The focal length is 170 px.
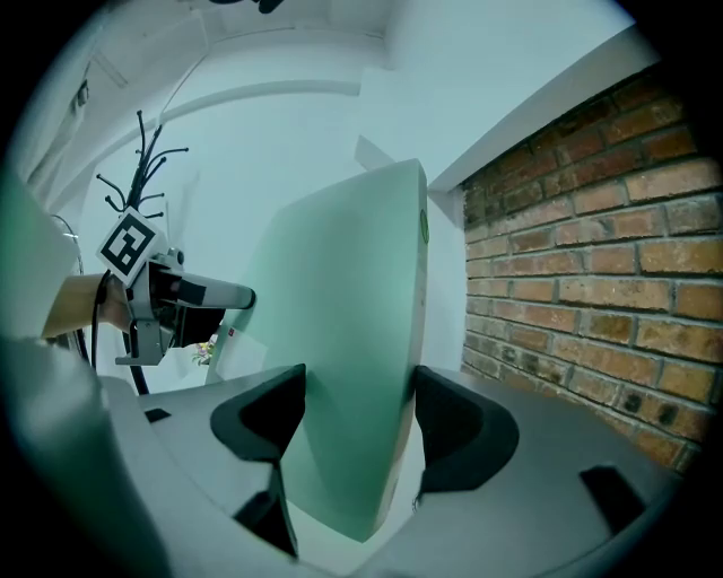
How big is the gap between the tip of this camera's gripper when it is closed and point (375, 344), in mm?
22

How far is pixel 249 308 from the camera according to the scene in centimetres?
16.1

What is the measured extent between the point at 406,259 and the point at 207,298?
0.578 ft

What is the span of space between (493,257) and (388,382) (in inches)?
20.06

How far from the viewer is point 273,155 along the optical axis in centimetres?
58.3

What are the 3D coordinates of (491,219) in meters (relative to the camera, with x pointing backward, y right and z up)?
(-0.411, 0.392, 0.190)

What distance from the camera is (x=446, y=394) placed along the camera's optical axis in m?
0.069

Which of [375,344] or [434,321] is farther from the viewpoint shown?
[434,321]

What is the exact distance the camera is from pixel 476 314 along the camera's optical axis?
0.482 meters

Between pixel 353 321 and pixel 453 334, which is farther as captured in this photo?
pixel 453 334

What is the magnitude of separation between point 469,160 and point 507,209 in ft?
0.546

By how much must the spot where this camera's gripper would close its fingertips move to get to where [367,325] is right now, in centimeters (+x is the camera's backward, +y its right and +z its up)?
(-0.6, 1.3, 2.5)

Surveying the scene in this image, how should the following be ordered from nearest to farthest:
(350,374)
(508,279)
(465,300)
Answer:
(350,374) < (508,279) < (465,300)

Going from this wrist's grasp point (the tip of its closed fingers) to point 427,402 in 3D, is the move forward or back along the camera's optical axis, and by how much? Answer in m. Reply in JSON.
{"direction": "back", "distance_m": 0.022}

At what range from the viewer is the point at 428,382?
87mm

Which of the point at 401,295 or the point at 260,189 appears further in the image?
the point at 260,189

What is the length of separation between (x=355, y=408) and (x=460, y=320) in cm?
56.8

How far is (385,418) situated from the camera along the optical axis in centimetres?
8.7

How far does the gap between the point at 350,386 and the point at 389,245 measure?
0.336 ft

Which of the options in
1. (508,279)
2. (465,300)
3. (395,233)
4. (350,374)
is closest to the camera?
(350,374)

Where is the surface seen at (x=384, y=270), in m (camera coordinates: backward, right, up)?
(-0.120, 0.018, 0.009)

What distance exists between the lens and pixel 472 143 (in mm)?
281

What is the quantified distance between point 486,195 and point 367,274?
1.809ft

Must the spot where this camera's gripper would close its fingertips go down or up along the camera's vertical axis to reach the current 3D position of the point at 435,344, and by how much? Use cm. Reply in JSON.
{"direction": "down", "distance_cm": 15.6}

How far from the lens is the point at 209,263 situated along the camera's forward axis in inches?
21.54

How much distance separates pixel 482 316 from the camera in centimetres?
45.2

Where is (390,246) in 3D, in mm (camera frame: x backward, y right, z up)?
(-123, 23, 27)
